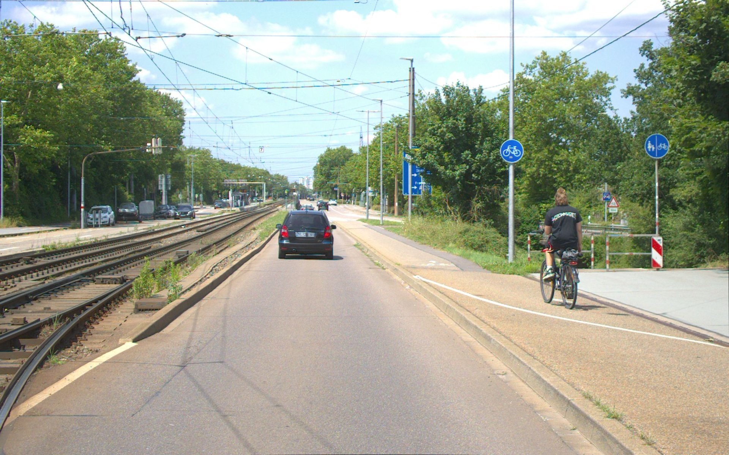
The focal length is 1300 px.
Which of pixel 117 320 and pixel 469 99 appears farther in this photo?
pixel 469 99

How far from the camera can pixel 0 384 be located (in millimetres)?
11189

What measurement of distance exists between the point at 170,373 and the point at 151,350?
64.5 inches

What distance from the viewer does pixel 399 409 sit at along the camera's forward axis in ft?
32.4

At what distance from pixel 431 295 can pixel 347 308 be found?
10.6ft

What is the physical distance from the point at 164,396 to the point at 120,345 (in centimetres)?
496

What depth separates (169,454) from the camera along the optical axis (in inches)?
312

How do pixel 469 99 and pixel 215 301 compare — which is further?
pixel 469 99

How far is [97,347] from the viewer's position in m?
14.4

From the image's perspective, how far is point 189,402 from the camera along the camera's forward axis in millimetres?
10063

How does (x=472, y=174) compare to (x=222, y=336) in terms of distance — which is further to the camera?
(x=472, y=174)

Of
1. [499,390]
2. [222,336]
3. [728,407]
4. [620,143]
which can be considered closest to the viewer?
[728,407]

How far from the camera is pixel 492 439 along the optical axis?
855 cm

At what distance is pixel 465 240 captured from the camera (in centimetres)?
4333

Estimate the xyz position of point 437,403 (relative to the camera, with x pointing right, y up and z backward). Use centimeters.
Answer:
(59, -140, -1017)

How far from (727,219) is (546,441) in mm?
27834

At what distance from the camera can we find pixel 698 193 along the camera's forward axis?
126 ft

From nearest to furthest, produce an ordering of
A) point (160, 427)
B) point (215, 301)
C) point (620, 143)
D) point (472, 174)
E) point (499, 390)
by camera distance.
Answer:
point (160, 427)
point (499, 390)
point (215, 301)
point (620, 143)
point (472, 174)

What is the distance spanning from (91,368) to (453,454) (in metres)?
4.76

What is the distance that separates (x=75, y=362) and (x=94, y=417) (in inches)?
116

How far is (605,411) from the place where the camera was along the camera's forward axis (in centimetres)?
892

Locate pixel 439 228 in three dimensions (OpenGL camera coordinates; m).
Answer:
(3.03, -0.22, -51.25)

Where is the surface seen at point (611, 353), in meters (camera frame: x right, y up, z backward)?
(2.49, -1.30, -12.98)
